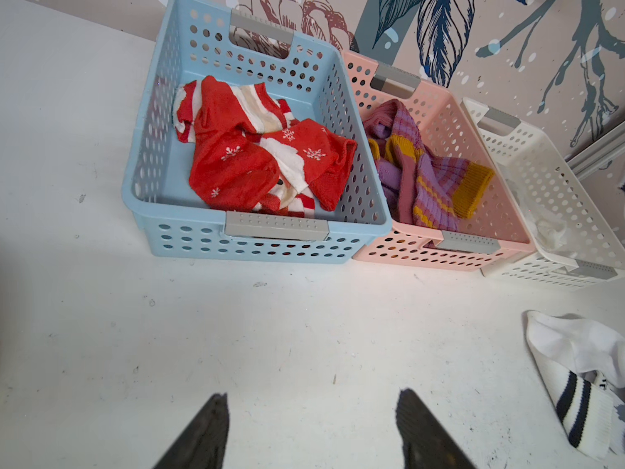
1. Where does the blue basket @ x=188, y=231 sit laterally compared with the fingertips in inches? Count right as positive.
-3.7
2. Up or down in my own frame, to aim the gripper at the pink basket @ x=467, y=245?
down
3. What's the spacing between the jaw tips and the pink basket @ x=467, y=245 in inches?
10.0
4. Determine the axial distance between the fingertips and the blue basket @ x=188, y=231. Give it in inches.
5.3
